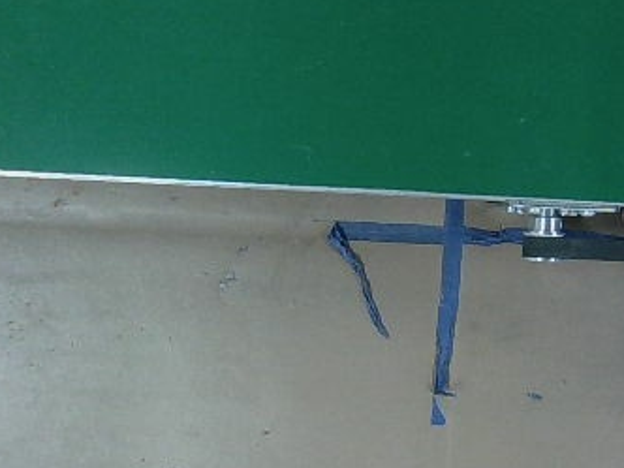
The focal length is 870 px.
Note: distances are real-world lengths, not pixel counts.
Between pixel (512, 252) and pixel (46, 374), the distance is 25.6cm.
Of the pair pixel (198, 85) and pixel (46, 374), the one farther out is pixel (46, 374).
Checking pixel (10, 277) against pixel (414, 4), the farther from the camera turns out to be pixel (10, 277).
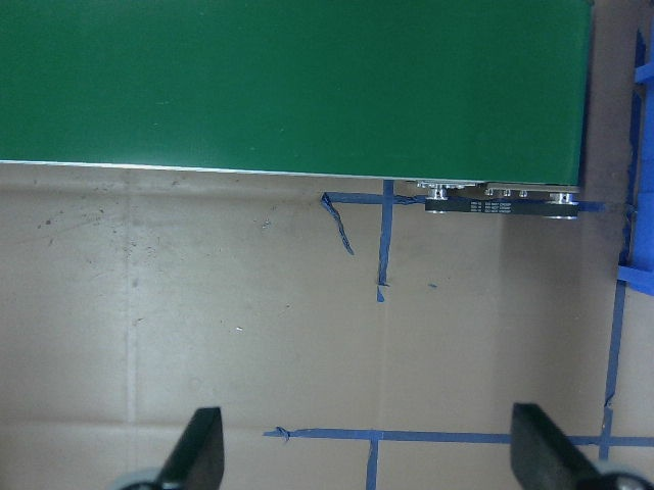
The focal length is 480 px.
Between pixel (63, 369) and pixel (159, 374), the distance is 9.6cm.
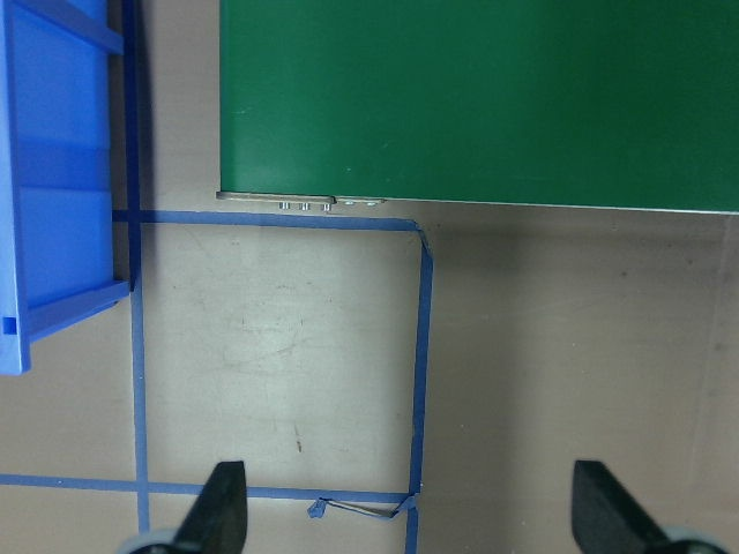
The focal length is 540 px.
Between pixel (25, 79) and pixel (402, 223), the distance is 26.8cm.
